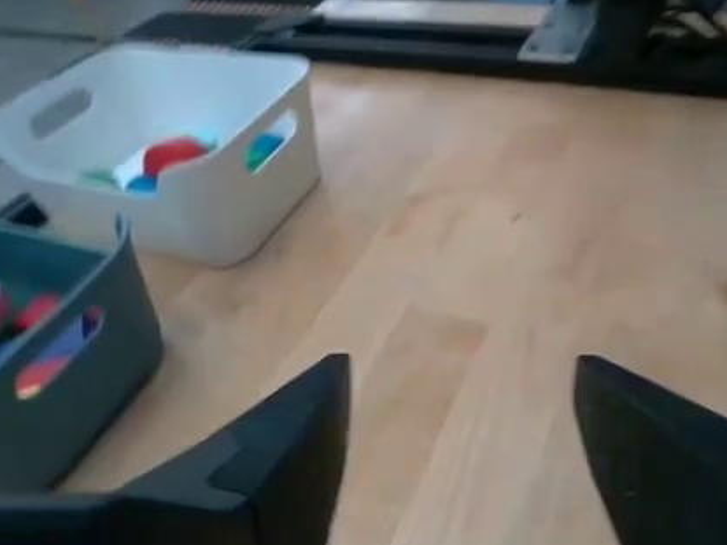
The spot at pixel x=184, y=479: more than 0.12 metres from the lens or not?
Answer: No.
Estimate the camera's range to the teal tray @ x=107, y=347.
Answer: 0.277 metres.
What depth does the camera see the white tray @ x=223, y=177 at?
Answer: 0.335 metres.
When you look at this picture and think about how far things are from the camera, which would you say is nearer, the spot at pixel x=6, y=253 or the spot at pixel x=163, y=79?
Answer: The spot at pixel x=6, y=253.
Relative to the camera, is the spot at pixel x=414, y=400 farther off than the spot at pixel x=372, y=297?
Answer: No.
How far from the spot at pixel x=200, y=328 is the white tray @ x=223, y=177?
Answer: 0.088 metres.
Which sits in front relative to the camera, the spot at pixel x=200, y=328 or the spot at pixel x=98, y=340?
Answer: The spot at pixel x=98, y=340.
